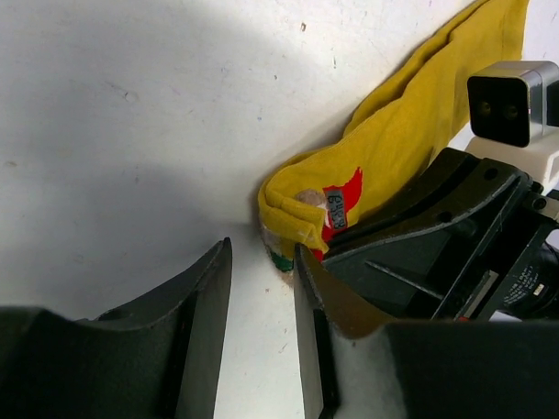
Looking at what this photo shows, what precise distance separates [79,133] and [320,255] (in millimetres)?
111

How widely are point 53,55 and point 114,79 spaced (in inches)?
0.62

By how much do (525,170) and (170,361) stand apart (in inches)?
8.27

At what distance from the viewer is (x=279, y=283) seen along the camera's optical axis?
0.196 metres

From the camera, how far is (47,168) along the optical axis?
100 mm

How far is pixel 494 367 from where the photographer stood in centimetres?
3.1

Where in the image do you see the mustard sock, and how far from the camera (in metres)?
(397,132), 0.192 metres

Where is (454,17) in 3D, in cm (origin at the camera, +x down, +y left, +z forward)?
(-11.2, -10.2, 20.7)

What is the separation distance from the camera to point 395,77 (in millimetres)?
188

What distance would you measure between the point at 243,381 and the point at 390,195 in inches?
5.45

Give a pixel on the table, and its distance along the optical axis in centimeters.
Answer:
(122, 104), 10.7 centimeters

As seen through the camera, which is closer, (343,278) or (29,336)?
(29,336)

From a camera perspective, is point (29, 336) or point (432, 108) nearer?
point (29, 336)

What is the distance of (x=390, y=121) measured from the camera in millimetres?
185

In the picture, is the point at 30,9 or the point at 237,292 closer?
the point at 30,9

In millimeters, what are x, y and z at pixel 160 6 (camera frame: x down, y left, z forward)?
(-59, 35, 104)

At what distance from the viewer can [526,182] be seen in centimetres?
18.2

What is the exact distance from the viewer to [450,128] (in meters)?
0.239

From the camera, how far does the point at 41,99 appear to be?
9.3 centimetres
